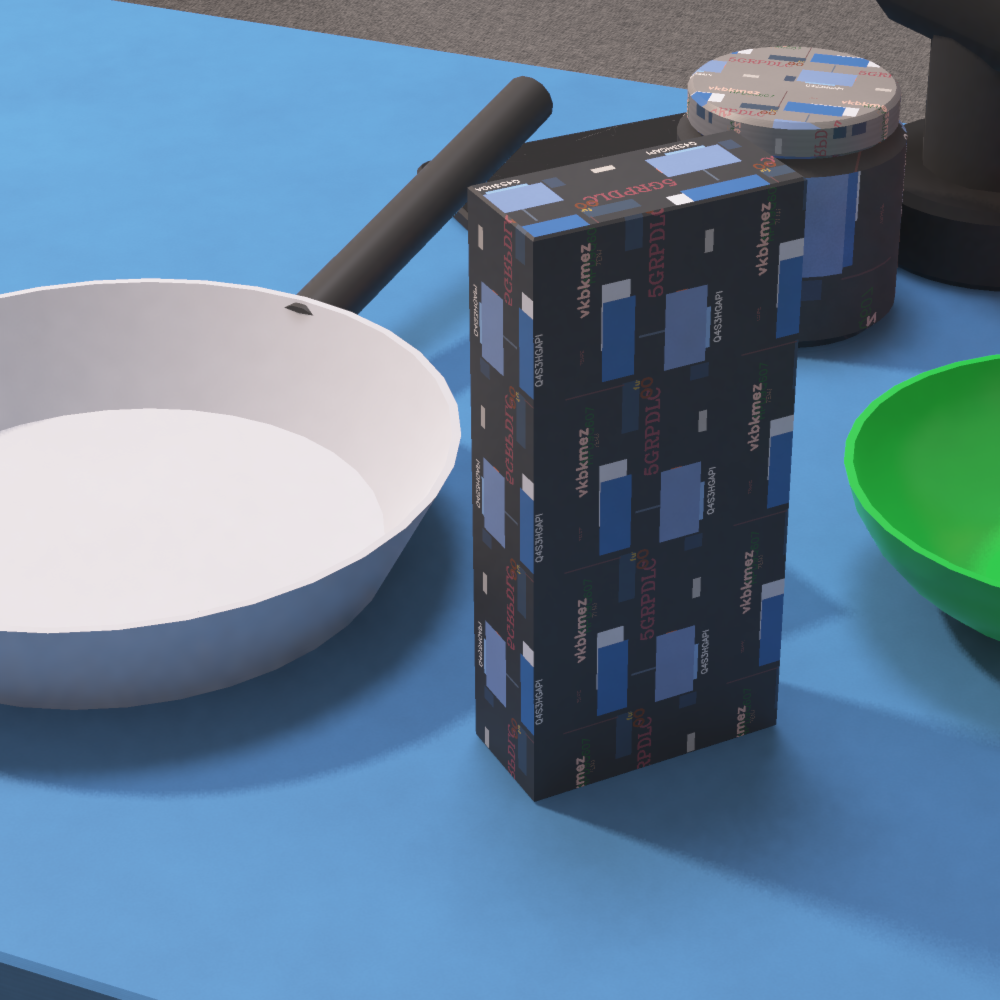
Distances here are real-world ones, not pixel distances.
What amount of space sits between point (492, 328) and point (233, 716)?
0.171 meters

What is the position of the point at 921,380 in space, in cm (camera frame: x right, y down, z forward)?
(14.6, -4.1, 90.4)

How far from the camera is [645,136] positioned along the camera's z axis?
1.190m

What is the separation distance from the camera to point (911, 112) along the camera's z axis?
2993mm

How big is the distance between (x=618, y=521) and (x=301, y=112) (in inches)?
21.54

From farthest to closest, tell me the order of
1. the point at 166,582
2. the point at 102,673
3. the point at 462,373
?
the point at 462,373 → the point at 166,582 → the point at 102,673

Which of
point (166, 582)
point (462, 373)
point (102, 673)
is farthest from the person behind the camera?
point (462, 373)

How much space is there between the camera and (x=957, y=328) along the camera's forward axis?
1.041 m

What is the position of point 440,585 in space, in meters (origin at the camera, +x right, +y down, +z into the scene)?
(-0.020, 0.029, 0.882)

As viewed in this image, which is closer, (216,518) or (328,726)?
(328,726)

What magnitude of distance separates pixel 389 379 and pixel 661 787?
218 millimetres

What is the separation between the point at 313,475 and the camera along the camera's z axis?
3.076 feet

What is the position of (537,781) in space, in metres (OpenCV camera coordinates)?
(0.011, 0.083, 0.774)

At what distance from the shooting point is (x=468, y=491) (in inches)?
36.81

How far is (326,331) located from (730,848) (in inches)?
11.41

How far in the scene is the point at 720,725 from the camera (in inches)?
31.45

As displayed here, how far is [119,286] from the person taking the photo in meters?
0.980

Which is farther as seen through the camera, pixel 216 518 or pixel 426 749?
pixel 216 518

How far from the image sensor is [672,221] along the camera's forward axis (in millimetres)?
701

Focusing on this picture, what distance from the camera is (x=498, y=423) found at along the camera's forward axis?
0.733 metres

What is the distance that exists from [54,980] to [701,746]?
0.209 meters

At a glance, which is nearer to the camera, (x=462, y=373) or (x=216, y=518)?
(x=216, y=518)

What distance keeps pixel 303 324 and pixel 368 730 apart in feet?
0.685
